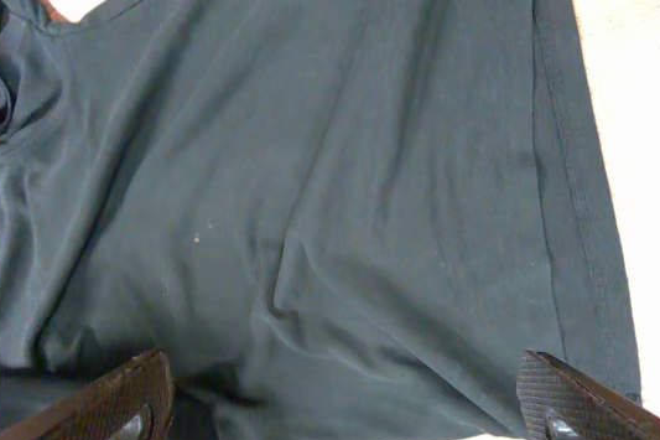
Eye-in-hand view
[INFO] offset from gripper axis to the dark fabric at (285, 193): left by 5.3 cm, down by 3.5 cm
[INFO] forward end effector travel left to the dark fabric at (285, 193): 21.1 cm
